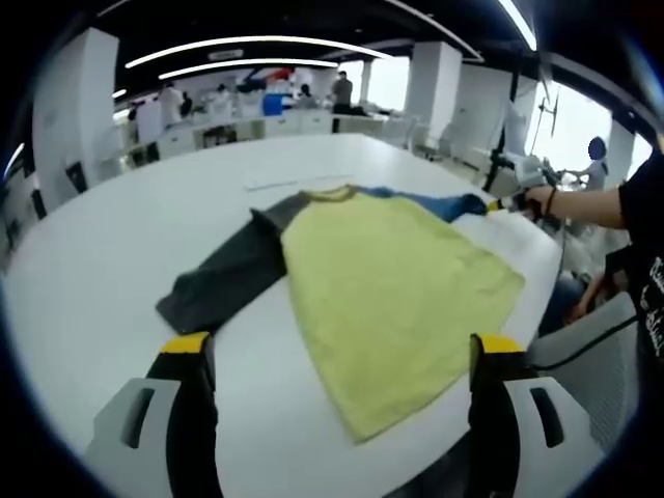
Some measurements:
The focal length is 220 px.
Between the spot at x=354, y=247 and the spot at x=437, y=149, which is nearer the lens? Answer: The spot at x=354, y=247
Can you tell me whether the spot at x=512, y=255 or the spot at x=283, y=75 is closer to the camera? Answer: The spot at x=512, y=255
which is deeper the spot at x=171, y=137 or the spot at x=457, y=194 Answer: The spot at x=171, y=137
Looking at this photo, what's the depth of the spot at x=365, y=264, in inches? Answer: 12.1 in
